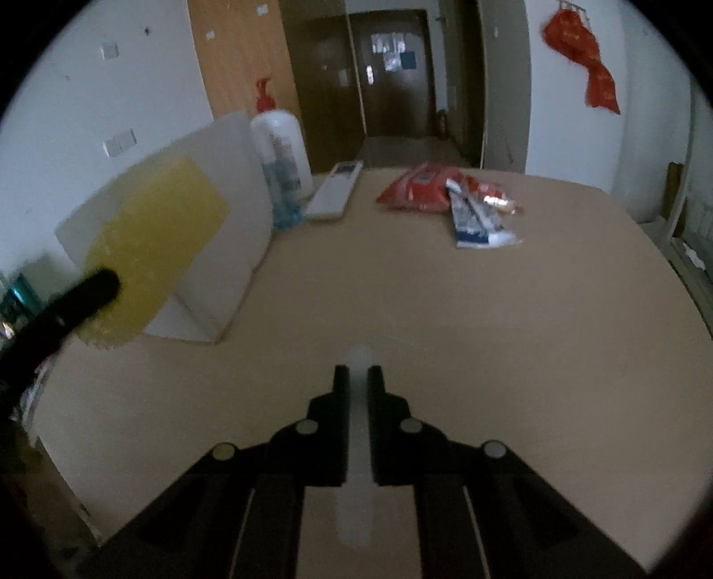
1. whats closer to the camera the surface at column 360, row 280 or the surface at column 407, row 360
the surface at column 407, row 360
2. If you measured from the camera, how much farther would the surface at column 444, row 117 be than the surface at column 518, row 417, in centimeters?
278.5 centimeters
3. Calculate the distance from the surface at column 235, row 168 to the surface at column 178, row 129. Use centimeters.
142.7 centimeters
